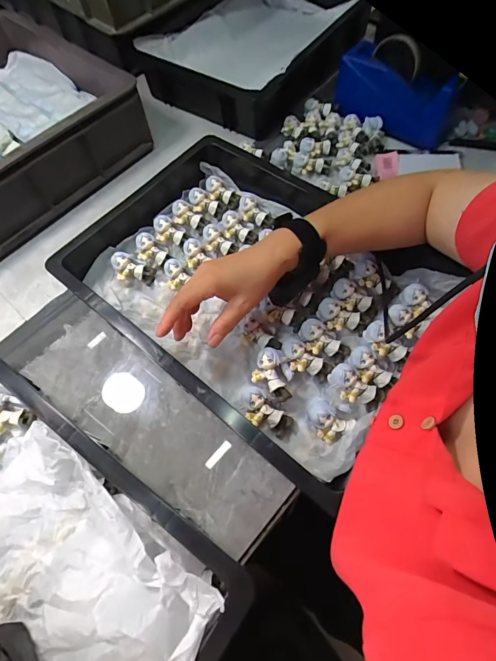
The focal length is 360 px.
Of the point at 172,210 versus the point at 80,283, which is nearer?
the point at 80,283

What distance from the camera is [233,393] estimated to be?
413 mm

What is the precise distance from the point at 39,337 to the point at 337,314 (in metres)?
0.393

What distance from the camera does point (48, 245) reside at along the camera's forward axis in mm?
545

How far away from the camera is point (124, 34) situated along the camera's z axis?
1.684 ft

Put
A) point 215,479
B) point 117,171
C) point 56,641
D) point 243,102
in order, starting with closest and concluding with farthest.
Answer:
1. point 56,641
2. point 215,479
3. point 243,102
4. point 117,171

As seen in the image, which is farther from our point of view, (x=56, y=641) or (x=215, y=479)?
(x=215, y=479)

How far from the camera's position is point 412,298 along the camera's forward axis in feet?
1.376

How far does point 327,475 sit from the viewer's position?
1.183ft

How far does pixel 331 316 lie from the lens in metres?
0.424

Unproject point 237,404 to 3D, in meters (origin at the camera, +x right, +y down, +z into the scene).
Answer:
(-0.012, 0.083, 0.407)

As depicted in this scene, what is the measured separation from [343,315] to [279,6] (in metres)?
0.436

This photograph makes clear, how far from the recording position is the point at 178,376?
0.365 meters

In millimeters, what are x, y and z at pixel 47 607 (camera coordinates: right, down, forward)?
(-178, 246, 322)

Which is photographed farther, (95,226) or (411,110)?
(411,110)

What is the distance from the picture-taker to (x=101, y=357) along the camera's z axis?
47.4 centimetres

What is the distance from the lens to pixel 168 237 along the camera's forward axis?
490 mm

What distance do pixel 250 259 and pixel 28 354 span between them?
332 millimetres

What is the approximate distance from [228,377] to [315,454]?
127 millimetres

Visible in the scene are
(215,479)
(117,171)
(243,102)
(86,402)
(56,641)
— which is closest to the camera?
(56,641)

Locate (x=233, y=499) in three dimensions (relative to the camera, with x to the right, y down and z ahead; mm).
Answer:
(-16, 182, 390)

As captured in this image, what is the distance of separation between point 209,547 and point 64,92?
659 mm

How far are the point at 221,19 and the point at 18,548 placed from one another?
68.3 centimetres
